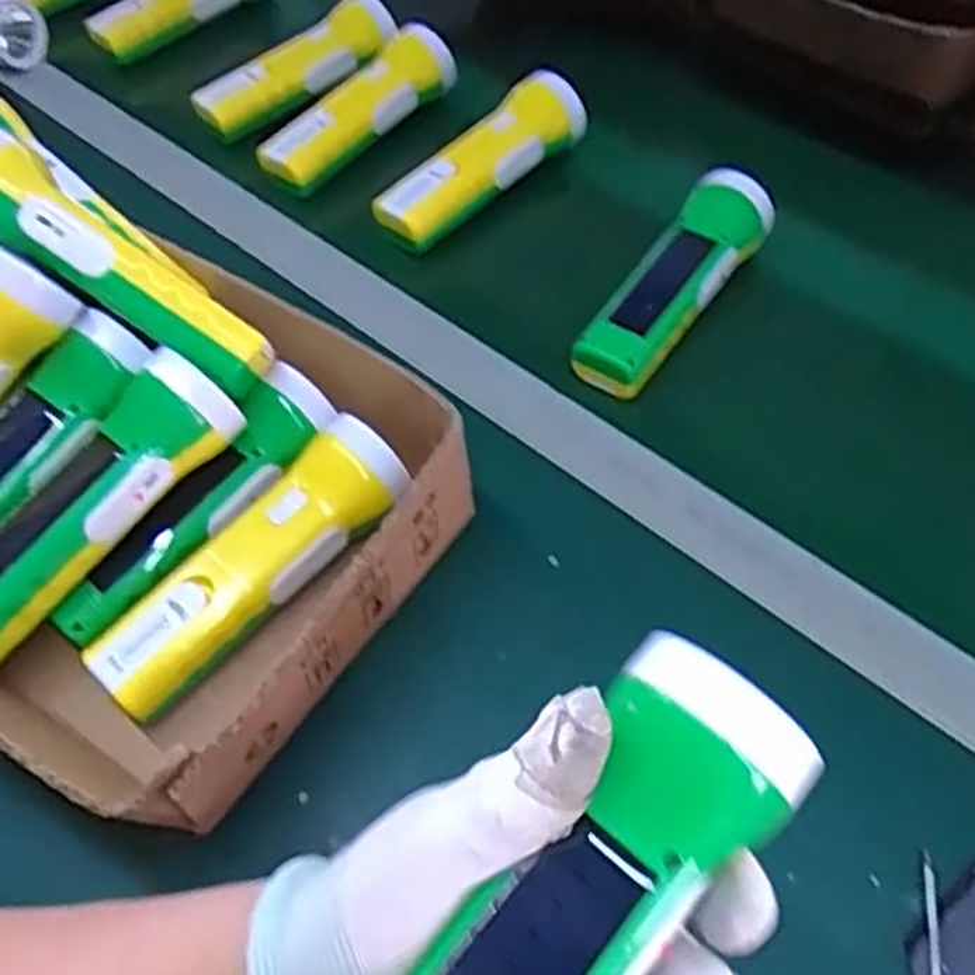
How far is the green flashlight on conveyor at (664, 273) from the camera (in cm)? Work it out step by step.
Endpoints: (754, 178), (593, 387)
Real size ≈ 16.3 cm
Size in pixels = sqrt((754 - 593)^2 + (387 - 178)^2) = 264 px
Focal length ≈ 930 px
Depth = focal length * real size / size in pixels = 930 * 16.3 / 264 = 57.4 cm
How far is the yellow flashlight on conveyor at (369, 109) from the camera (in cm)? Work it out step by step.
Endpoints: (277, 178), (443, 40)
Real size ≈ 15.9 cm
Size in pixels = sqrt((443 - 277)^2 + (178 - 40)^2) = 216 px
Depth = focal length * real size / size in pixels = 930 * 15.9 / 216 = 68.5 cm
